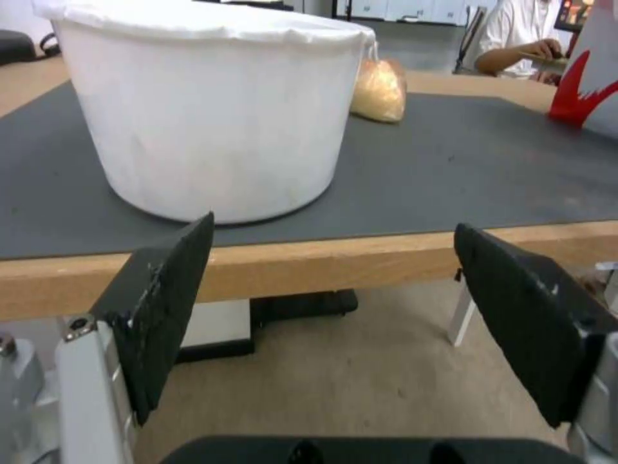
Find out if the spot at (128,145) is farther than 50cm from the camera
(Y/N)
N

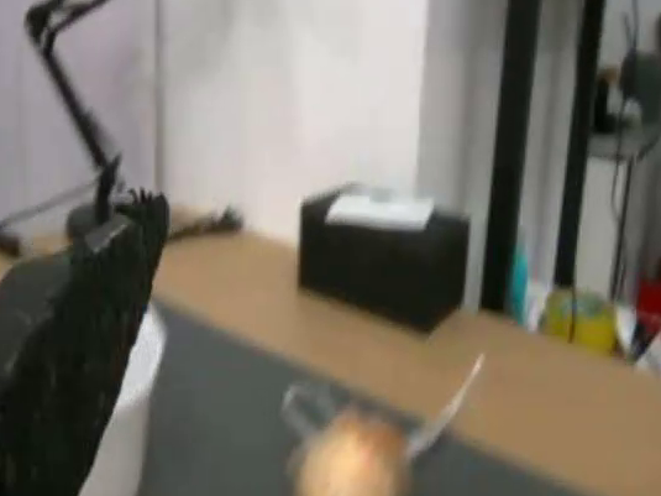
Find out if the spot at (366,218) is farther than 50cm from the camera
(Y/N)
Y

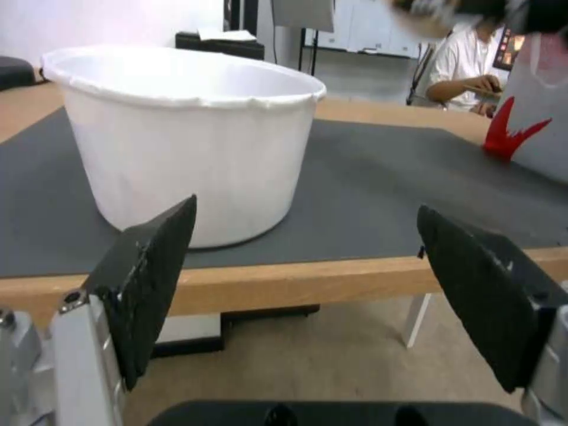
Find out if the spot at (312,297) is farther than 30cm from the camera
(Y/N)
N

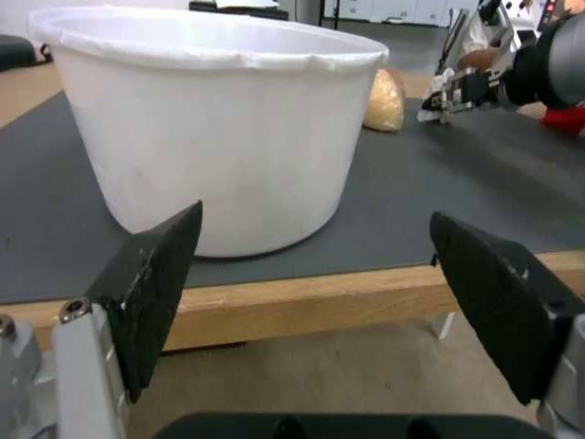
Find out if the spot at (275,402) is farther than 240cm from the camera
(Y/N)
N

